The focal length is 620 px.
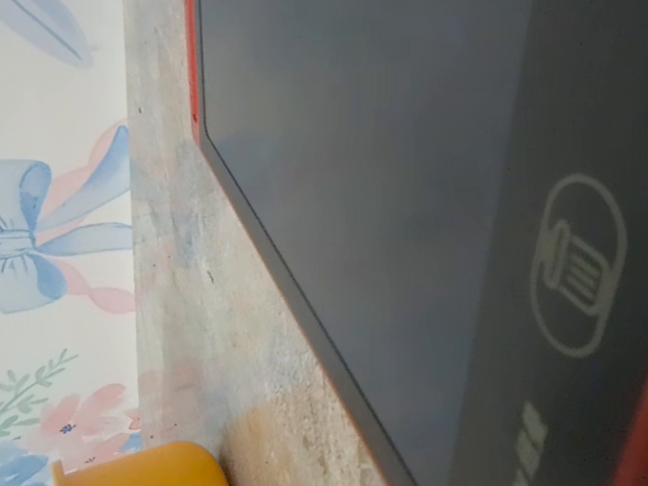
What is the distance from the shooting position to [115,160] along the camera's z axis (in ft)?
1.641

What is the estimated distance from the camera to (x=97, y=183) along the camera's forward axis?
507 mm

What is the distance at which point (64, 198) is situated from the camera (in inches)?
19.95

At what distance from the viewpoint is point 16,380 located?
618 millimetres

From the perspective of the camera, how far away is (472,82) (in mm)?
85

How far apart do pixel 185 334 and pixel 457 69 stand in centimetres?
32.6

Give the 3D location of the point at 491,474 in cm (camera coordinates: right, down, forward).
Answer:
(2.8, 3.5, 10.1)

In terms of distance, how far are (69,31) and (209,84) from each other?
0.216 metres

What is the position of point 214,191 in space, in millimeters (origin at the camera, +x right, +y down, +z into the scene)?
(-45, -22, 284)

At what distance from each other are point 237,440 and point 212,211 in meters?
0.105

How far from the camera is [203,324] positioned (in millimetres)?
344

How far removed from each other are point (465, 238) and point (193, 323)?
283mm

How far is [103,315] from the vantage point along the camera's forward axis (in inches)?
23.74

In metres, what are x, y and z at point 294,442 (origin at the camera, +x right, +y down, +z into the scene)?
(-0.008, 0.066, 0.239)

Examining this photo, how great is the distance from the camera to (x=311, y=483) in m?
0.231

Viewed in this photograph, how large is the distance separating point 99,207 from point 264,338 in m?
0.314

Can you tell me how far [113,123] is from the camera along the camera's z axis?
478 mm

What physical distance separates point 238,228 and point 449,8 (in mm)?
180
